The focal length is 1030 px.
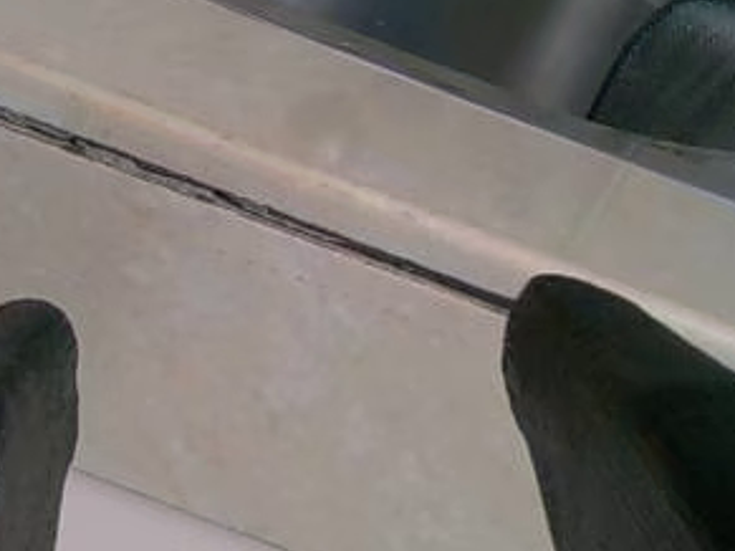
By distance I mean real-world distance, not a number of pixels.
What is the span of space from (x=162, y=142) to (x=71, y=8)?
0.05 m

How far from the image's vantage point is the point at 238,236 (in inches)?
7.19

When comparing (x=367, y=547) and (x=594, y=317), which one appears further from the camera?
(x=367, y=547)

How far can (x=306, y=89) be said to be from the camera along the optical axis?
21.7 centimetres

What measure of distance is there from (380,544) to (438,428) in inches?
1.30

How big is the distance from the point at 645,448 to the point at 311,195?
0.365ft

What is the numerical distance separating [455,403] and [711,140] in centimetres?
34.7

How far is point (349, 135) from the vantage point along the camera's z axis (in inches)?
8.00

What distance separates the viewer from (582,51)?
0.60 m

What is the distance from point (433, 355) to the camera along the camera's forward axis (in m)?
0.19

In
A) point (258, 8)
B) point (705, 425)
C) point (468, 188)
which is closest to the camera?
point (705, 425)

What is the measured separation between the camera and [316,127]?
20.1 cm

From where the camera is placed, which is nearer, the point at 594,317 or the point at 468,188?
the point at 594,317

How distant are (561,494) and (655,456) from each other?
22 mm

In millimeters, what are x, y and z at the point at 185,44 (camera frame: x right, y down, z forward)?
(-38, -49, 214)

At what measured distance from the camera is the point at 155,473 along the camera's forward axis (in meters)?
0.21

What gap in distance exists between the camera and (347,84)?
0.23m

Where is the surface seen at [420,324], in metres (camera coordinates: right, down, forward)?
(0.009, 0.009, 0.190)

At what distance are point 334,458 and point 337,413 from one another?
1.1 centimetres

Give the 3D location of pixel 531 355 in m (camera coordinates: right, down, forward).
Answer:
(0.016, 0.008, 0.104)

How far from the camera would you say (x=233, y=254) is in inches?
7.25

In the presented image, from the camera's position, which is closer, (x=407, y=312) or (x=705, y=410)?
(x=705, y=410)

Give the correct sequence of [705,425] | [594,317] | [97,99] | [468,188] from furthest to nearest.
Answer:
[468,188] → [97,99] → [594,317] → [705,425]
